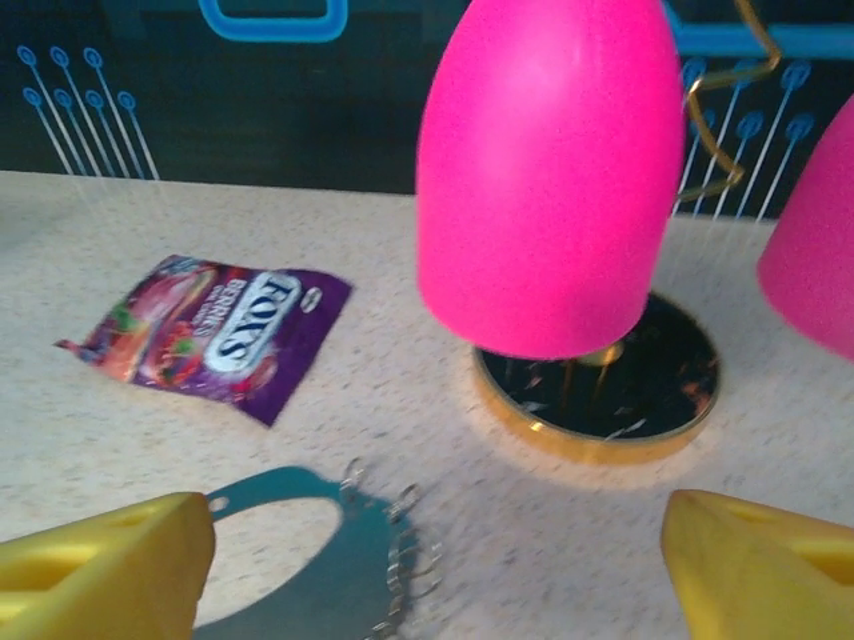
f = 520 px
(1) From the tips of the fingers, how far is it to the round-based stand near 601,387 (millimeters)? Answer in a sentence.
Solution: The straight-line distance between the gripper tips and the round-based stand near 601,387 is 238 millimeters.
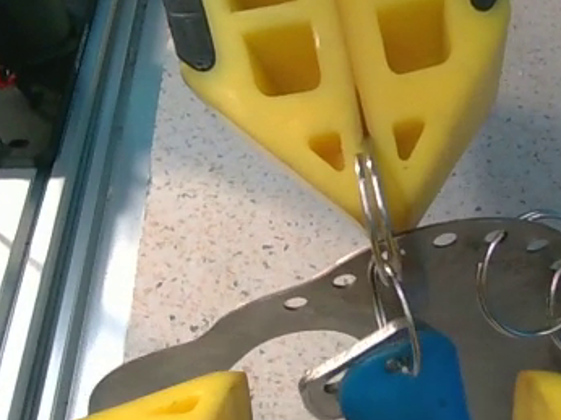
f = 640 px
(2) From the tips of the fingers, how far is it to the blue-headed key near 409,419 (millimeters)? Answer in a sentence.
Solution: The straight-line distance between the gripper tips and the blue-headed key near 409,419 is 9 millimeters.
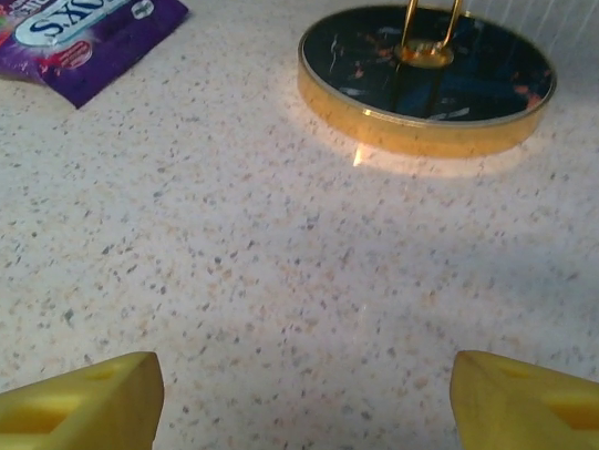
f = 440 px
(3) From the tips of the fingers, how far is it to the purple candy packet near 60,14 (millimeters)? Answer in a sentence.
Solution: The straight-line distance between the gripper tips and the purple candy packet near 60,14 is 282 millimeters.
